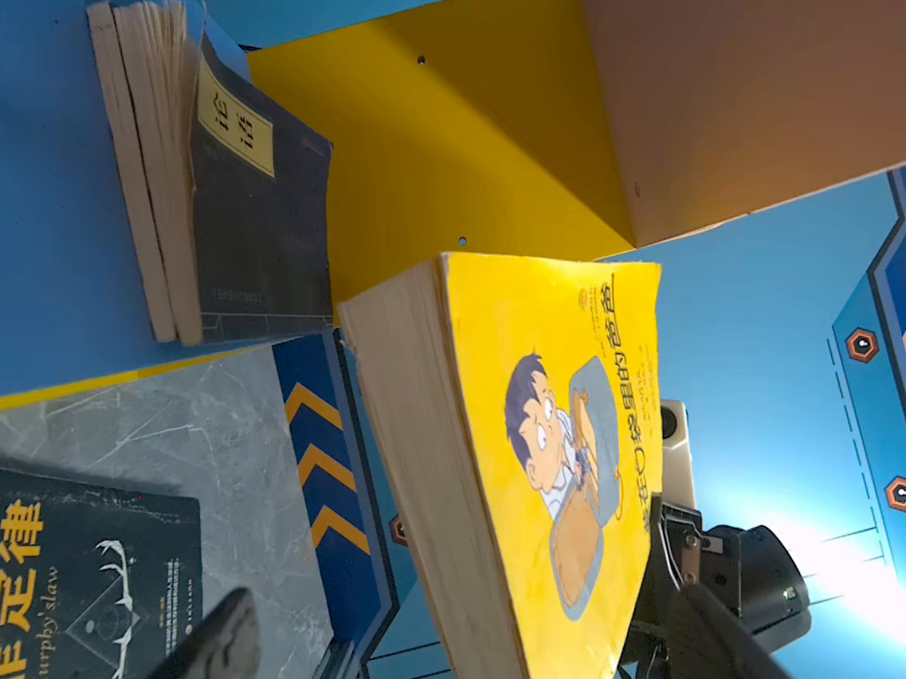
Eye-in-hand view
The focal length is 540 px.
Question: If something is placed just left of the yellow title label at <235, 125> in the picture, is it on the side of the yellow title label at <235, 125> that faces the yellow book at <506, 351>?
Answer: No.

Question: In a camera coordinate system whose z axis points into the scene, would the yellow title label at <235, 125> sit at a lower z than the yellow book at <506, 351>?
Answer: No.

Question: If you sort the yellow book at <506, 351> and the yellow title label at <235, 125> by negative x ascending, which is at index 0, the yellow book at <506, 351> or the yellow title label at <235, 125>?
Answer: The yellow book.

